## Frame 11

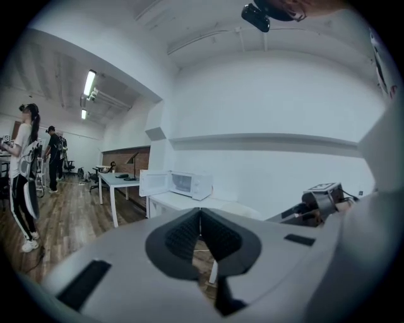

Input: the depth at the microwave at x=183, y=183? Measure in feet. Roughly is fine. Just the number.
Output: 3
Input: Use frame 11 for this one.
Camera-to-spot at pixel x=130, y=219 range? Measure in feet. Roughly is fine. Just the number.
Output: 5
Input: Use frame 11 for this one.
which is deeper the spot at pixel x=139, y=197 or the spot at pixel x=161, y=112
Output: spot at pixel x=139, y=197
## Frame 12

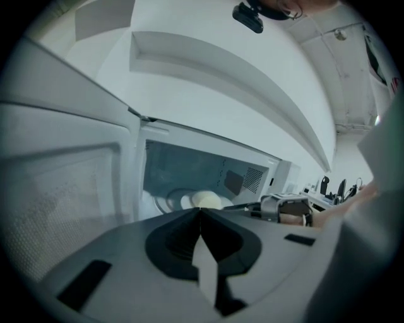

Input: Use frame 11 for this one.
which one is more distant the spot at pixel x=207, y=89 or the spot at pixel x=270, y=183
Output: spot at pixel x=207, y=89
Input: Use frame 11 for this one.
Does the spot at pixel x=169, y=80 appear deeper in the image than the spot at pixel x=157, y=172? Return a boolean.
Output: true
